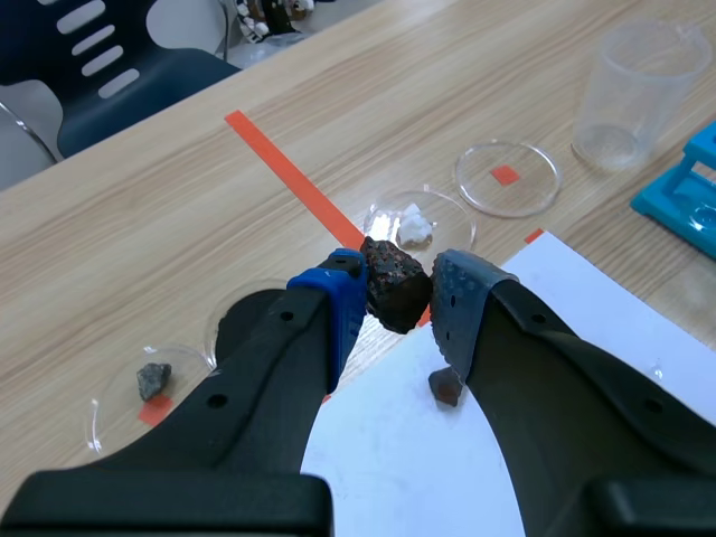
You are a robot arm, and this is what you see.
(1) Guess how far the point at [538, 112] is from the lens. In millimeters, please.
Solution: About 441 mm.
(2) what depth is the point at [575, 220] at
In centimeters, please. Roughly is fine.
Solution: It's 37 cm away.
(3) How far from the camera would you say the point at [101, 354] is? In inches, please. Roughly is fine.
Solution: Its depth is about 13 in.
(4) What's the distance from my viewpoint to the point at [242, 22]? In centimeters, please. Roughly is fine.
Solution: It's about 181 cm away.
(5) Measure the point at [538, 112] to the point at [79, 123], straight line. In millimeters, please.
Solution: That's roughly 986 mm.
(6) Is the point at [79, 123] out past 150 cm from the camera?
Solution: no
